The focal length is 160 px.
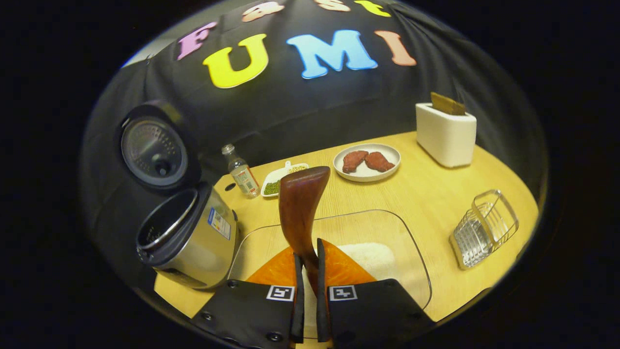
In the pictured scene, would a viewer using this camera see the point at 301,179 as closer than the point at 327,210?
Yes

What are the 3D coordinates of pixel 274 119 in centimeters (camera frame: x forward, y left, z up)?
(66.4, 15.9, 28.1)

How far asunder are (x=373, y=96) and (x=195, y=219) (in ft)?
2.721

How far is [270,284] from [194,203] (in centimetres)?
23.5

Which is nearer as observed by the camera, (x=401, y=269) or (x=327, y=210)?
(x=401, y=269)

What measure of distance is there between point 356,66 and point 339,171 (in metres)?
0.596

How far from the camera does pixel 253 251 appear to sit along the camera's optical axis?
0.929ft

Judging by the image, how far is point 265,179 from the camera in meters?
0.534

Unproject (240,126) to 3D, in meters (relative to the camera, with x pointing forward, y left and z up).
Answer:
(0.653, 0.323, 0.257)

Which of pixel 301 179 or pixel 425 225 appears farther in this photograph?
pixel 425 225

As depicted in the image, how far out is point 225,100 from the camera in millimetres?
574

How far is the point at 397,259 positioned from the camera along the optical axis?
0.188 m

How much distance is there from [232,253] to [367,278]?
0.246m

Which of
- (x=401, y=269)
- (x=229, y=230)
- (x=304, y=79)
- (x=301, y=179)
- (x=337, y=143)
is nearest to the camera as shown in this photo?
(x=301, y=179)

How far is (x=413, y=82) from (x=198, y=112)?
1.136 m

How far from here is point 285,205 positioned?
8.6 cm

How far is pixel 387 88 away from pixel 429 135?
422mm

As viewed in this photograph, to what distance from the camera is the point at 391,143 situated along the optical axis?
54.2cm

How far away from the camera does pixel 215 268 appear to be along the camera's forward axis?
0.167m

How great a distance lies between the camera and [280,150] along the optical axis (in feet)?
2.427

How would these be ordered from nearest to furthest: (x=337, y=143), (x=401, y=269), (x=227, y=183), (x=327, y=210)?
(x=401, y=269)
(x=327, y=210)
(x=227, y=183)
(x=337, y=143)

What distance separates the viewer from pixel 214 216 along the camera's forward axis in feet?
0.758

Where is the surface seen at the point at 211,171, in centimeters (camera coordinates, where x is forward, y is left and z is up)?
(73.6, 53.2, 2.1)
